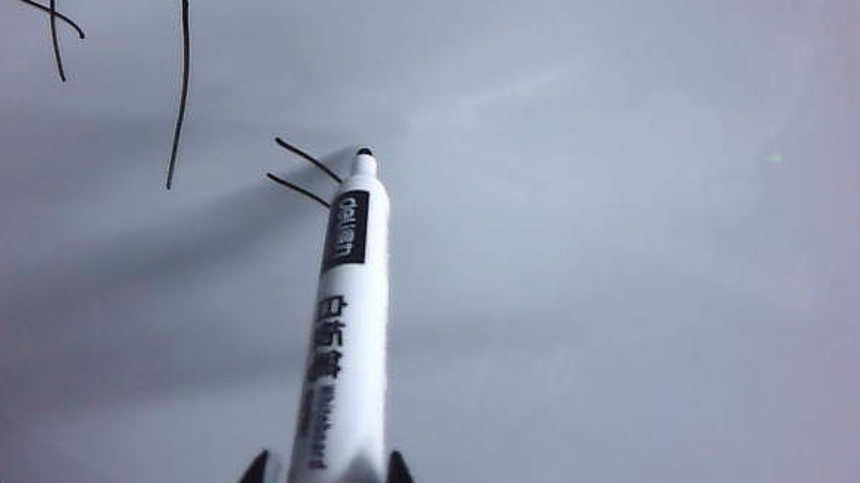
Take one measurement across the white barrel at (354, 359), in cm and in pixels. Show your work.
Physical size ≈ 1.4 cm
Endpoints: (309, 353), (384, 364)
Size in pixels = √((384 - 309)² + (364 - 353)²) = 76 px
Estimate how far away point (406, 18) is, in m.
0.178
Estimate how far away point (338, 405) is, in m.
0.109
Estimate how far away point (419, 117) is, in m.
0.189
